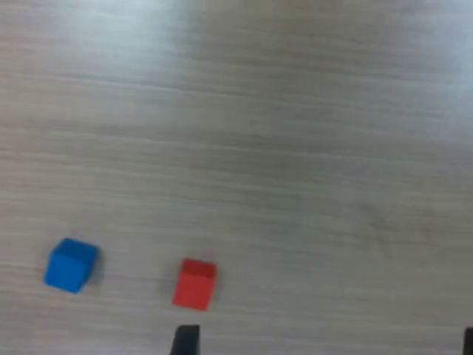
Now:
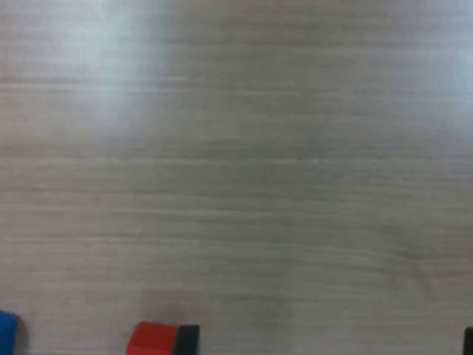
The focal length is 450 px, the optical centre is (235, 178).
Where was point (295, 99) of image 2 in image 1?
[311, 109]
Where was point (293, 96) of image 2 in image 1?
[310, 107]
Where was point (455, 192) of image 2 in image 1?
[414, 186]
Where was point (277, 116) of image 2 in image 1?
[296, 119]
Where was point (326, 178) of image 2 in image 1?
[325, 167]
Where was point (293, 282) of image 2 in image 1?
[292, 237]
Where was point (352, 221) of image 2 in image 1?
[340, 199]
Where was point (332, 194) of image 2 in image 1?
[328, 179]
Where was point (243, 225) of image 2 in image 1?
[262, 194]
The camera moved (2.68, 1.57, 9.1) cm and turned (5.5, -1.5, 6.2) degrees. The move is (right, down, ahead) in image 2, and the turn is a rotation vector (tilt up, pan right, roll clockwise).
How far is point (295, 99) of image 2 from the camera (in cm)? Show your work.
In image 1: (311, 109)
Lens distortion: small
Without the rotation = (311, 109) rotated by (-5.5, 1.5, -6.2) degrees = (317, 144)
Parallax in y = 144 − 99 = 45 px
Pixels from centre = 144 − 178 = -34 px
Depth = (focal length × move down − pixels from centre × move ahead) ÷ parallax = (450 × 1.57 − (-34) × 9.1) ÷ 45 = (706.5 − (-309.4)) ÷ 45 = 1015.9 ÷ 45 = 22.6 cm
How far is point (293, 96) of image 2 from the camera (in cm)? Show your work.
In image 1: (310, 107)
Lens distortion: small
Without the rotation = (310, 107) rotated by (-5.5, 1.5, -6.2) degrees = (315, 142)
Parallax in y = 142 − 96 = 46 px
Pixels from centre = 142 − 178 = -36 px
Depth = (focal length × move down − pixels from centre × move ahead) ÷ parallax = (450 × 1.57 − (-36) × 9.1) ÷ 46 = (706.5 − (-327.6)) ÷ 46 = 1034.1 ÷ 46 = 22.5 cm
